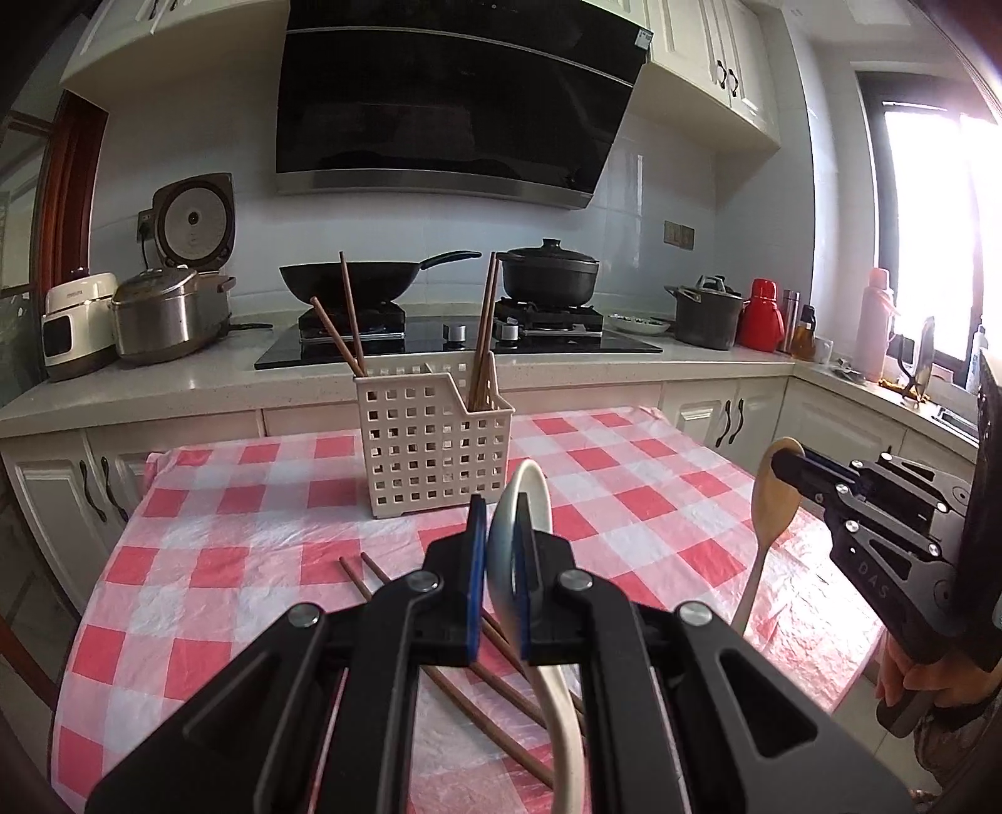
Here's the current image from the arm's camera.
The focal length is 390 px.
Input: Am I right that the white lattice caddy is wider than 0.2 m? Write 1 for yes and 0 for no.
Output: 0
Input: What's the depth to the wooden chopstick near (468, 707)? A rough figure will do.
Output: 0.19 m.
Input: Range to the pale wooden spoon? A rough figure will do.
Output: 0.18 m.
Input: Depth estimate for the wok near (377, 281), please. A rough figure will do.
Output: 0.67 m.
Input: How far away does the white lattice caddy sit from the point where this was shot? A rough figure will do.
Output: 0.36 m.
